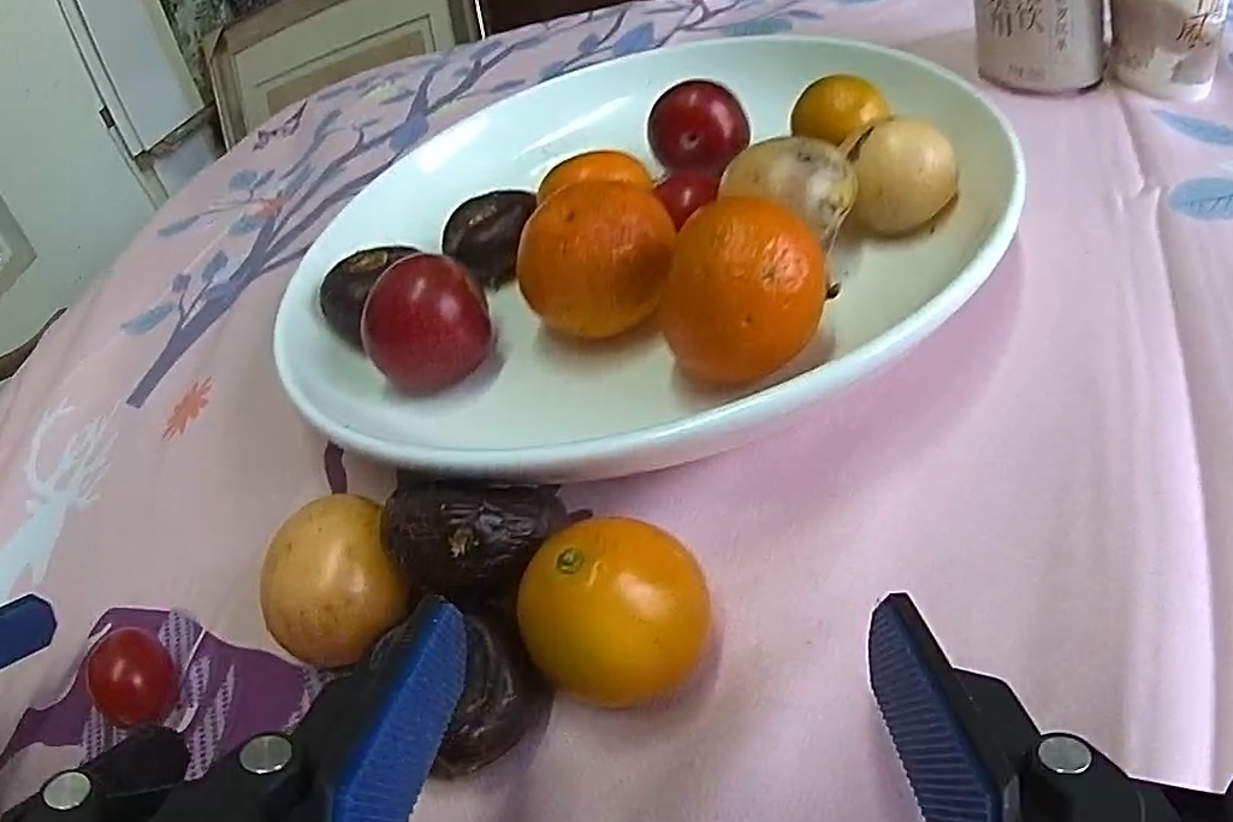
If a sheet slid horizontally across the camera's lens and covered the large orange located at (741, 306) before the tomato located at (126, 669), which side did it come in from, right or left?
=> right
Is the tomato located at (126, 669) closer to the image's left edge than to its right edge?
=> yes
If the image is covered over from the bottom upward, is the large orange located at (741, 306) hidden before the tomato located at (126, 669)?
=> no
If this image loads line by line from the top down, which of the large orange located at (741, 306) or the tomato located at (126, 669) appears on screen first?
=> the large orange
